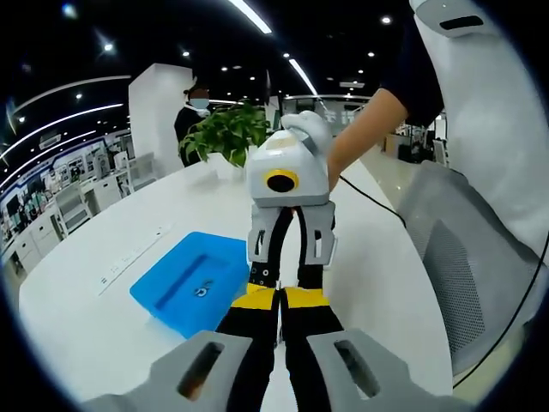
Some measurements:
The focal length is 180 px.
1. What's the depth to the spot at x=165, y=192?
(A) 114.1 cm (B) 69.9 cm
B
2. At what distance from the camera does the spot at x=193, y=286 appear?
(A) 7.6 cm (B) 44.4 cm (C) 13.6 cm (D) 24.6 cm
D
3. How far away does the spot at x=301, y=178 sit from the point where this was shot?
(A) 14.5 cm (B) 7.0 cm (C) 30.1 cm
A
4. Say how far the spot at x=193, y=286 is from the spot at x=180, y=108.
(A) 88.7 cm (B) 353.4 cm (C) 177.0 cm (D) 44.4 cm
B
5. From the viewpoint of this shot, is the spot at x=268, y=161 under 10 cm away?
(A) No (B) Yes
A
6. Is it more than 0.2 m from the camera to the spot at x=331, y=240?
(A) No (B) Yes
A
